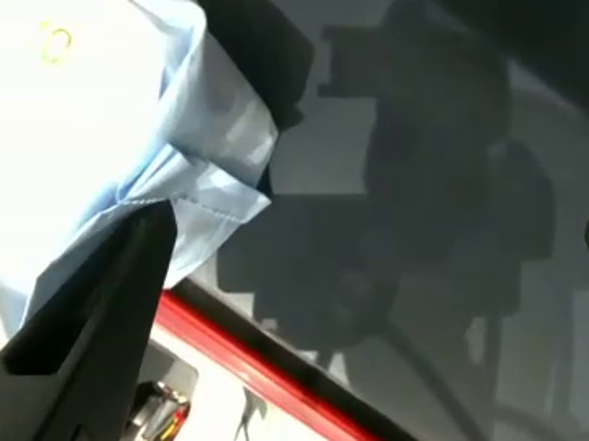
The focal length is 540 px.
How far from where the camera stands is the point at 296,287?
7.67 inches

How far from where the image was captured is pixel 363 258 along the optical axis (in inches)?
7.63

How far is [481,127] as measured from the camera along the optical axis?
193mm

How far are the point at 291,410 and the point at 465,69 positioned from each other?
5.49 inches

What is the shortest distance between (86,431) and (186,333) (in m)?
0.114

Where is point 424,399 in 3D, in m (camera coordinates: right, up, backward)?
(0.048, -0.066, -0.191)

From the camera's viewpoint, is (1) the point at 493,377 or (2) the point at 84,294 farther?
(1) the point at 493,377

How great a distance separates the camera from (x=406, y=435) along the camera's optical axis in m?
0.192

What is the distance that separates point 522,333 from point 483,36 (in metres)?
0.110

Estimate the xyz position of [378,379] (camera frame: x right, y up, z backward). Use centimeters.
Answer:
(3.1, -5.8, -19.2)

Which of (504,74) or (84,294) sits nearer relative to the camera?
(84,294)

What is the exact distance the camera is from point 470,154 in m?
0.193

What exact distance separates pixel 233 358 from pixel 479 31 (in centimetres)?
14.9

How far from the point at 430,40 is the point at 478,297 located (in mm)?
96

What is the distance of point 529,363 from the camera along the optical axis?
0.190 meters

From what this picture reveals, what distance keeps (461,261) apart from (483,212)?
20 millimetres

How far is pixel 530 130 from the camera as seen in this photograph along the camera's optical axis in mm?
192

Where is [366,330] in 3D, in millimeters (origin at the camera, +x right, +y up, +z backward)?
(27, -40, -193)

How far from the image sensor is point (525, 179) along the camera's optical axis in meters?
0.192

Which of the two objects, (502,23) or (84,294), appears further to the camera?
(502,23)

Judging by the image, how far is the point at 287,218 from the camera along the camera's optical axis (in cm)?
19.5
